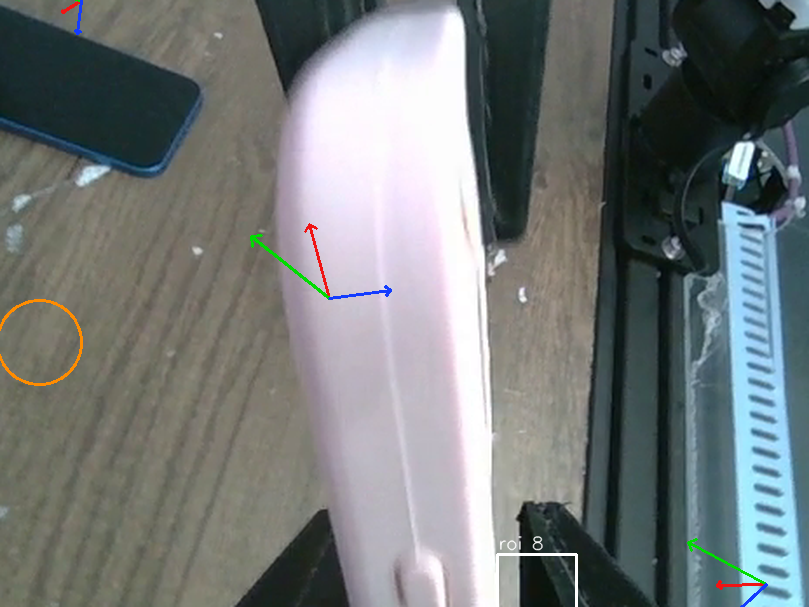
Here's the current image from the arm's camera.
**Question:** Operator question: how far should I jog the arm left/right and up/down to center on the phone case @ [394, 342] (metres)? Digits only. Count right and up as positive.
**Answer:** [-0.003, +0.051]

